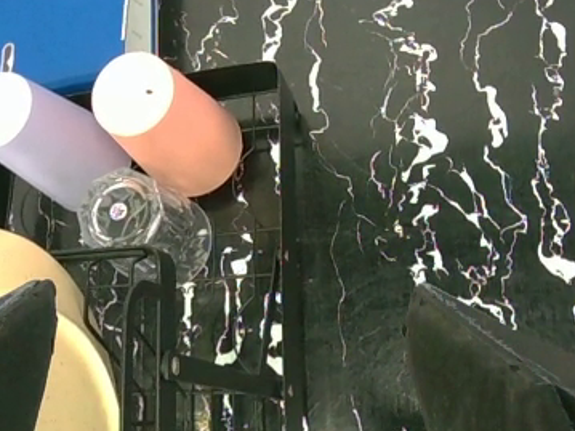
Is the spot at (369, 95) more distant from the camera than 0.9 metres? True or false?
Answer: false
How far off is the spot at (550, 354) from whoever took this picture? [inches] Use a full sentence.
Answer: The spot at (550, 354) is at a depth of 4.0 inches.
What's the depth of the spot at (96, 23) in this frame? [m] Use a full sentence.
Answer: Relative to the camera, the spot at (96, 23) sits at a depth of 0.544 metres.
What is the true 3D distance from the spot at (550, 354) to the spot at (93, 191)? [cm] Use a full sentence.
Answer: The distance of the spot at (550, 354) from the spot at (93, 191) is about 40.1 centimetres.
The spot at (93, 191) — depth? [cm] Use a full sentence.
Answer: The estimated depth of the spot at (93, 191) from the camera is 45.5 centimetres.
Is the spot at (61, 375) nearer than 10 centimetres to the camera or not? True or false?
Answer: false
